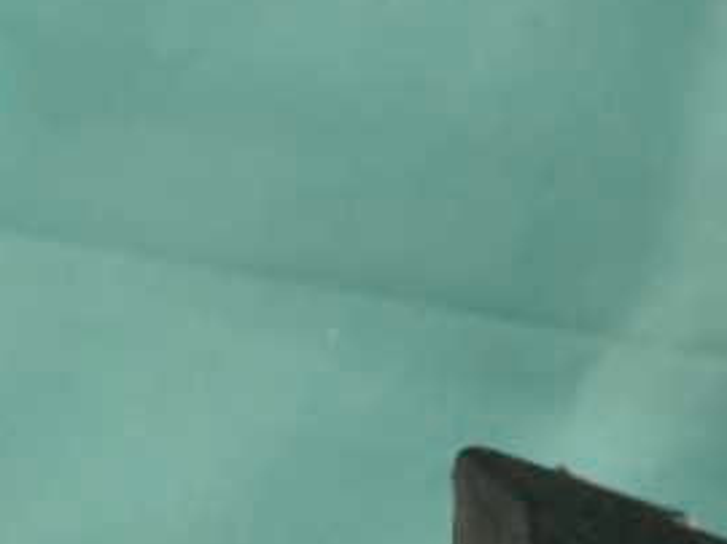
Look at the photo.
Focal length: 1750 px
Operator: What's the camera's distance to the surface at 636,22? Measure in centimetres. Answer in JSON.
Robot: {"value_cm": 36.1}
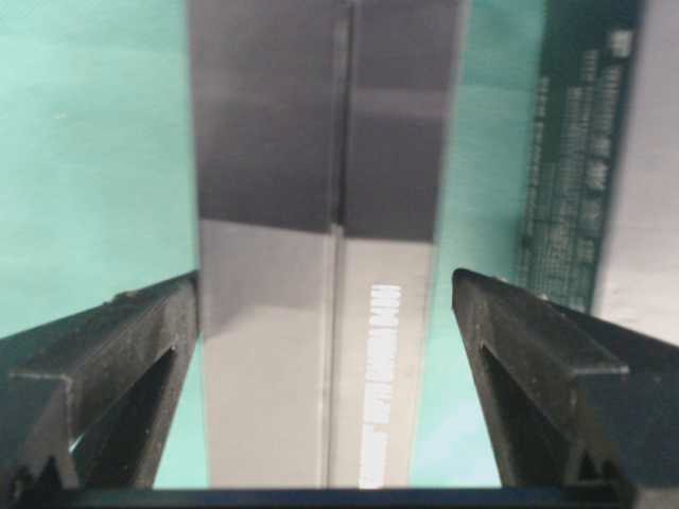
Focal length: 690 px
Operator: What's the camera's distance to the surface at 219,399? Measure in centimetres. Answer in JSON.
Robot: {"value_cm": 15.7}
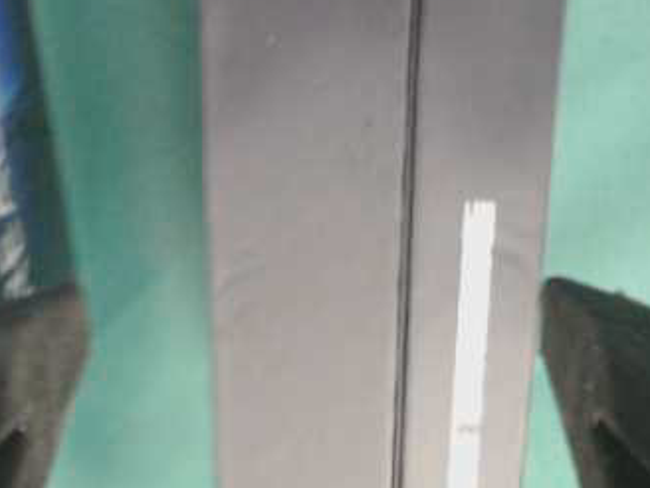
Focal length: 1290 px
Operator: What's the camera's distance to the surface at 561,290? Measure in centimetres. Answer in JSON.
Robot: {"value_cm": 15.0}
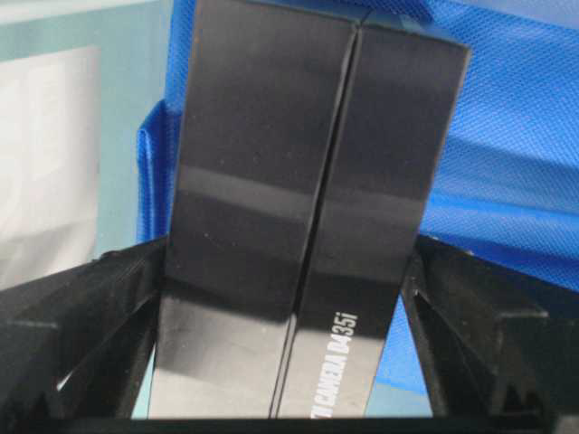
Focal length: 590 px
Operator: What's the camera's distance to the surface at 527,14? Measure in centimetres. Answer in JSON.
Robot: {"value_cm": 17.3}
